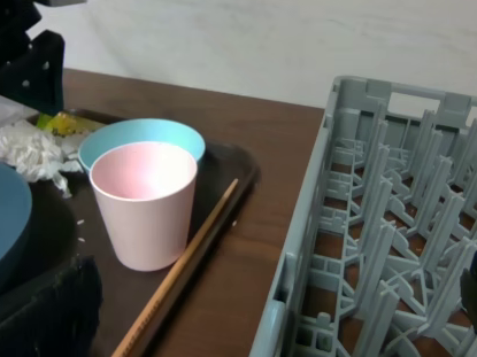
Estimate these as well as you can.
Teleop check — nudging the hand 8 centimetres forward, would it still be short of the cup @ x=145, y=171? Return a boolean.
True
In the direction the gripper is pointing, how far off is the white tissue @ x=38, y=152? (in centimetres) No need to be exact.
26 centimetres.
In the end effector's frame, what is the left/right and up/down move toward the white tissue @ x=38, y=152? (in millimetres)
239 millimetres left and 85 millimetres down.
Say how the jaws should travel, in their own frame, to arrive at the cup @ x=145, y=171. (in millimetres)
108 millimetres left, 72 millimetres down and 196 millimetres forward.
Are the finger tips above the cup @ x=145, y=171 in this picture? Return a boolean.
False.
